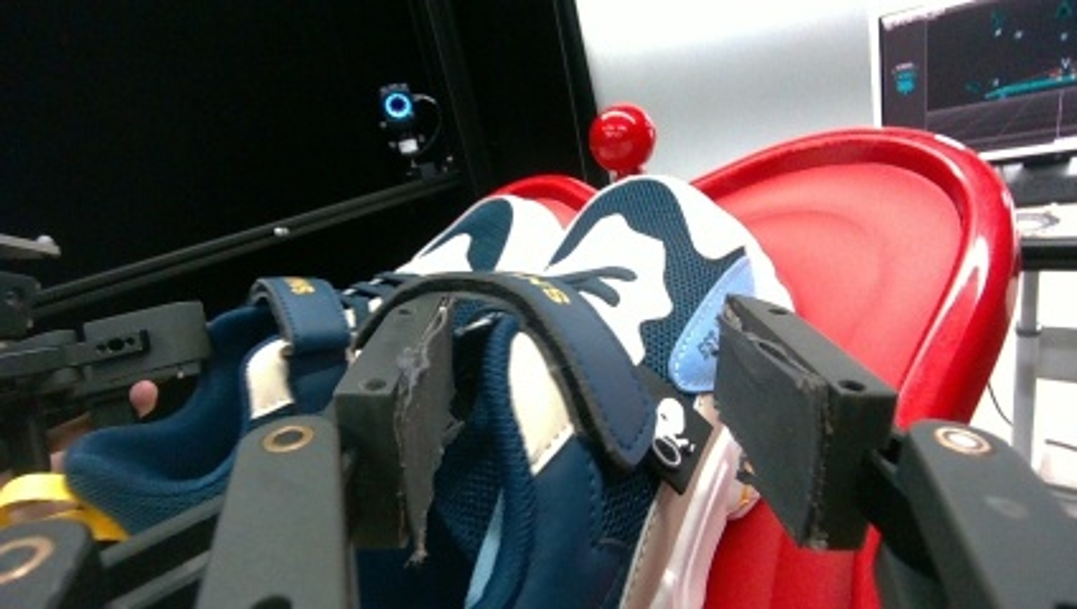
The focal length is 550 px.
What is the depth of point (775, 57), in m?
1.333
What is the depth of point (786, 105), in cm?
136.6
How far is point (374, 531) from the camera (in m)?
0.077
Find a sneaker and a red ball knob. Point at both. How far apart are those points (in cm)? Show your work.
Sneaker: at (143, 470), depth ≈ 18.4 cm
Red ball knob: at (623, 128), depth ≈ 25.6 cm
Gap across the image ≈ 22.1 cm
Depth gap = 25.6 − 18.4 = 7.2 cm
Distance = √(gap across the image² + depth gap²) = √(22.1² + 7.2²) = 23.2 cm
